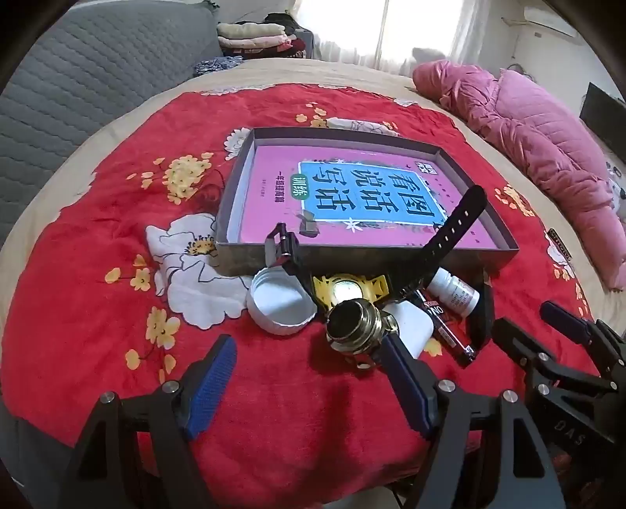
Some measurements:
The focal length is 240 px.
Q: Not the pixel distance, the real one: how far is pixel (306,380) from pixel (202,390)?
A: 8.8 cm
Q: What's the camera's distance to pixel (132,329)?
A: 15.0 cm
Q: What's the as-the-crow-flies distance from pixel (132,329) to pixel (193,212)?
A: 13.5 cm
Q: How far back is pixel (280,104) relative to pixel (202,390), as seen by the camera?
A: 35.5 cm
